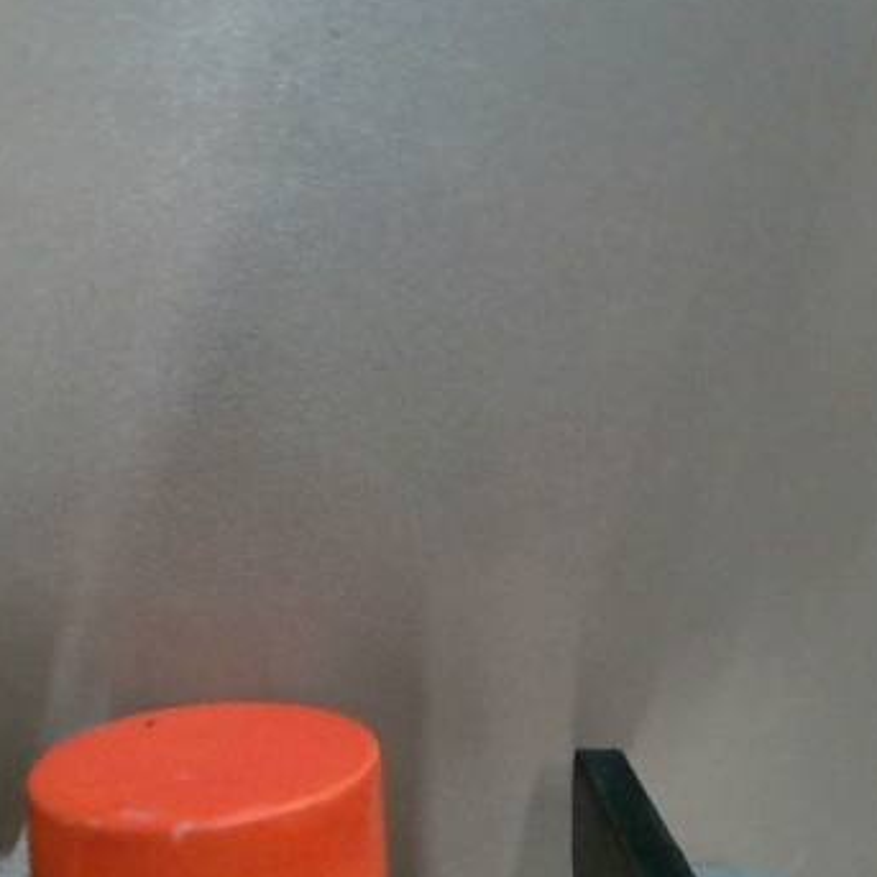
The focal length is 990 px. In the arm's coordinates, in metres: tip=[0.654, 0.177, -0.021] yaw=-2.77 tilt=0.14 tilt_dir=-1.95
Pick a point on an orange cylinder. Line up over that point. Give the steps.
Orange cylinder: at (208, 855)
Where the gripper would land: (285, 777)
Error right in the image ≈ -0.010 m
Error up in the image ≈ 0.009 m (measured in the arm's xy plane; from this camera angle, the point appears below the landing spot)
Image right, in the arm's axes = (cos(yaw), sin(yaw)) = (cos(-2.77), sin(-2.77)) = (-0.932, -0.363)
Image up, in the arm's axes = (-sin(yaw), cos(yaw)) = (0.363, -0.932)
Move = error right × image right + error up × image up = -0.010 × (-0.932, -0.363) + 0.009 × (0.363, -0.932) = (0.013, -0.005) m
New position = tip + move = (0.654, 0.177) + (0.013, -0.005) = (0.667, 0.172) m
Distance to move = √(0.013² + (-0.005)²) = 0.014 m
Lined up before moving (within 0.02 m)? 0.014 < 0.02, so yes
